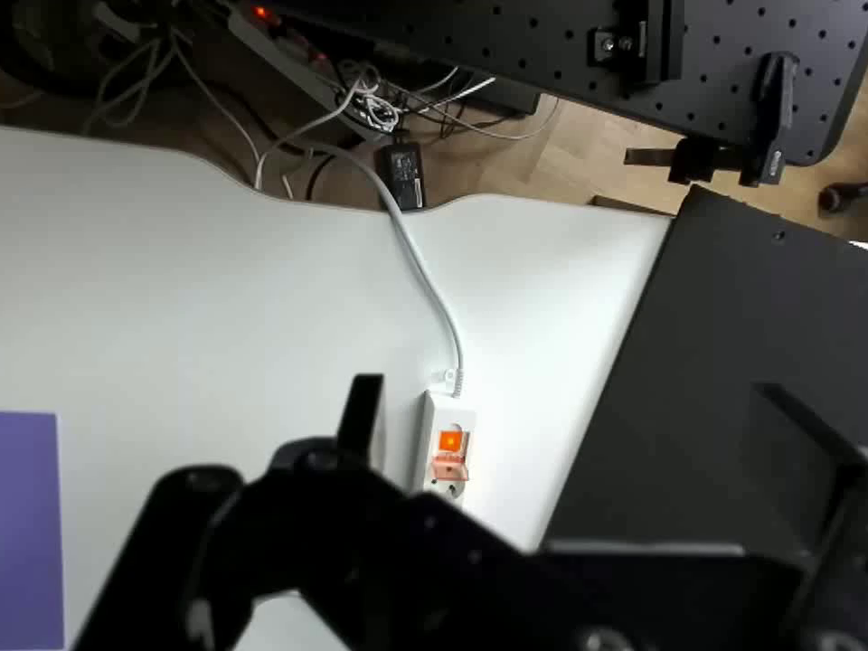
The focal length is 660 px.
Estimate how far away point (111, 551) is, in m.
0.65
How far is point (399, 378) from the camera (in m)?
0.65
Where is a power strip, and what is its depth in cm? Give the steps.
Pixel: (448, 412)
Opposite edges: (419, 445), (469, 450)
Size in the image = sqrt((469 - 419)^2 + (450 - 445)^2) = 50 px
Real size ≈ 5.0 cm
Distance from the camera = focal length * real size / size in the image = 660 * 5.0 / 50 = 66.0 cm
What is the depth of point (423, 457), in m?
0.65
